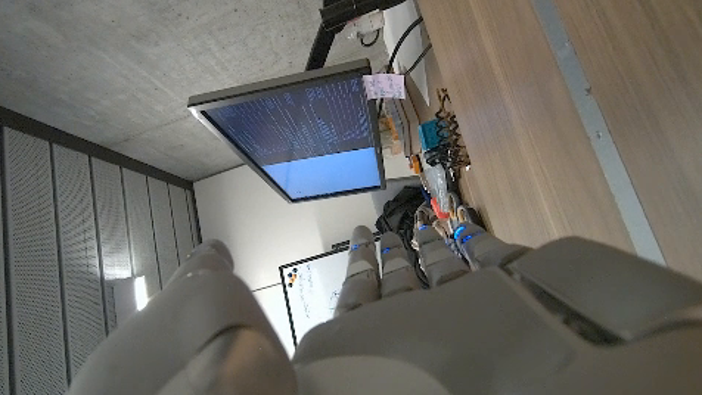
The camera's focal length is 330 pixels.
* **the point at (602, 205)/the point at (27, 268) closer to camera:** the point at (602, 205)
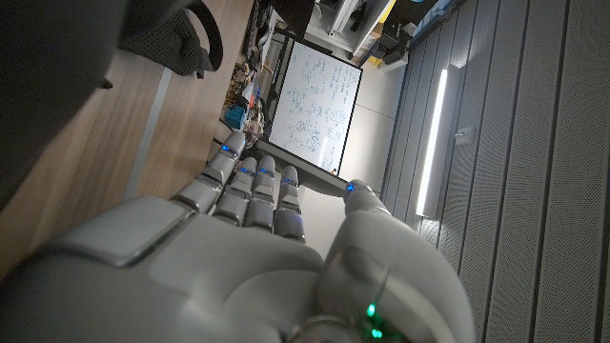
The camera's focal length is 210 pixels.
* **the point at (368, 156)/the point at (446, 180) closer to camera:** the point at (446, 180)
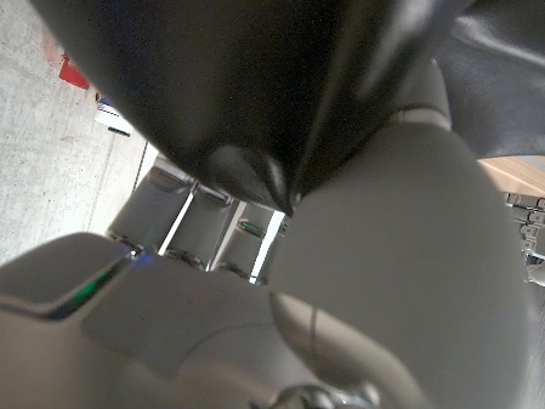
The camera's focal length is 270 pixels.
* **the point at (5, 148)/the point at (18, 244) closer to camera:** the point at (5, 148)
